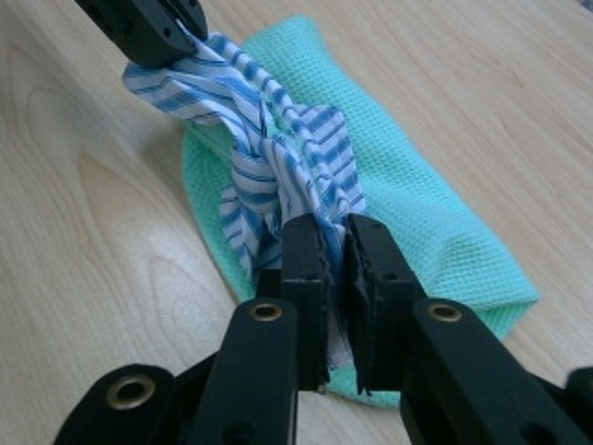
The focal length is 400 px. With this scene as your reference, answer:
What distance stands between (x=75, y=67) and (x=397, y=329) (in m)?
0.199

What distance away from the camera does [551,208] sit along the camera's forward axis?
23.1 centimetres

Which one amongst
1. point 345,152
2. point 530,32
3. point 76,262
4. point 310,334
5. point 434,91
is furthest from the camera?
point 530,32

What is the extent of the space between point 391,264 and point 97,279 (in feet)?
0.382

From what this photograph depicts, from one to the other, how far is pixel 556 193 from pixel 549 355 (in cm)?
10.5

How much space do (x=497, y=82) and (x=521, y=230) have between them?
0.125m

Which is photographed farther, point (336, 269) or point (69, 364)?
point (69, 364)

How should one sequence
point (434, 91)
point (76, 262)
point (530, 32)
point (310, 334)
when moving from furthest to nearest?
point (530, 32) → point (434, 91) → point (76, 262) → point (310, 334)

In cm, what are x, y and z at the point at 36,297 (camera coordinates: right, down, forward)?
(-9.1, 2.6, 13.9)

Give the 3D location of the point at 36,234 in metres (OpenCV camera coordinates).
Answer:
(-0.098, 0.005, 0.150)

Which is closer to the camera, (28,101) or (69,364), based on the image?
(69,364)

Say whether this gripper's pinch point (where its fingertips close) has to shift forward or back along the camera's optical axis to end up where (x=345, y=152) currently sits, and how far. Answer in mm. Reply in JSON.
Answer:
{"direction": "forward", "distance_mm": 57}

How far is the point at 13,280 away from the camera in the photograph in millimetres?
140

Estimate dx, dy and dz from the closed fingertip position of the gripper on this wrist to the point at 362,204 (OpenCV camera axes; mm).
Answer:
(18, -14, 54)

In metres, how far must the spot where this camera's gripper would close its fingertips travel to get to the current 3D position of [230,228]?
0.050

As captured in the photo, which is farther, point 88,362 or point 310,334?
point 88,362

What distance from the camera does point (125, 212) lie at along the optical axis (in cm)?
16.3

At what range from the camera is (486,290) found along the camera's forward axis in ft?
0.527

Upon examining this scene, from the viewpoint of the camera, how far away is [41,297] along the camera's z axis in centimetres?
14.0

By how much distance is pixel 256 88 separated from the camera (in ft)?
0.417

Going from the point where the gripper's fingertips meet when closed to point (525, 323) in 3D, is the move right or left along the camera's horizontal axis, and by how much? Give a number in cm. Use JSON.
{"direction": "right", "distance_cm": 9.7}

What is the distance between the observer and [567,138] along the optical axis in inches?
10.67

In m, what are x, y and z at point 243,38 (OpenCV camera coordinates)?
(-0.031, -0.108, 0.236)

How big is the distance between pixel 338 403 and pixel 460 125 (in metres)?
0.182

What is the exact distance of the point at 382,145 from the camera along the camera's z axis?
0.187m

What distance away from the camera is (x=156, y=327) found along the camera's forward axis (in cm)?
14.5
